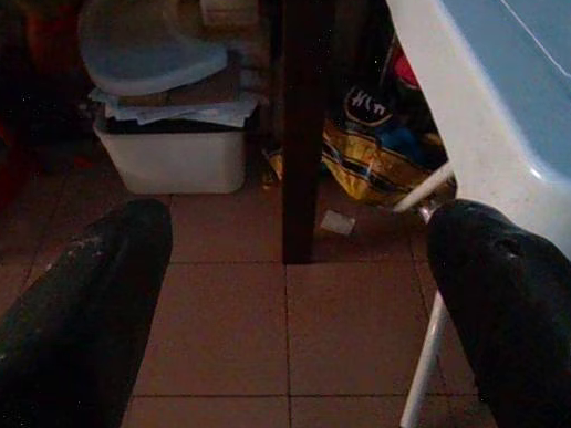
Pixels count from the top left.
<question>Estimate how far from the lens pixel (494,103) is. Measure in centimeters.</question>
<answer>Roughly 17.0 centimeters.</answer>
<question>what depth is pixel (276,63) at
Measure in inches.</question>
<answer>It's 36.3 inches away.</answer>
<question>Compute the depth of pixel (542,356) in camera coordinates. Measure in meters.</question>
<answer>About 0.064 meters from the camera.</answer>
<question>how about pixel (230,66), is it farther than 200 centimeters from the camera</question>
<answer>No.</answer>
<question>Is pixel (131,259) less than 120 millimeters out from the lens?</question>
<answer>Yes.</answer>
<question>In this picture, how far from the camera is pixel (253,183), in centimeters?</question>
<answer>About 103.7 centimeters from the camera.</answer>
